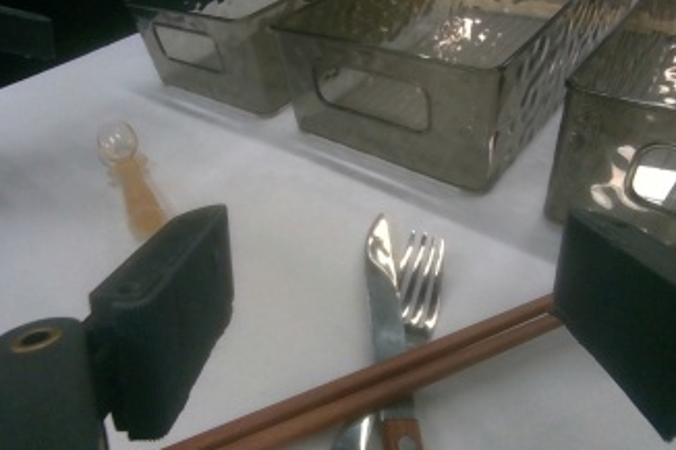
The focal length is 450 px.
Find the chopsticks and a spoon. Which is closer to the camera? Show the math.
Chopsticks: at (411, 374), depth ~ 16.9 cm
Spoon: at (129, 185), depth ~ 29.5 cm
Depths: 16.9 < 29.5
Closer: chopsticks
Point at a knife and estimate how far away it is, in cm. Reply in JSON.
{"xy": [384, 291], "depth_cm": 20.6}
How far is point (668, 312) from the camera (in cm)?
6.8
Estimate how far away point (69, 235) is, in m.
0.273
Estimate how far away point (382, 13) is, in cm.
36.9
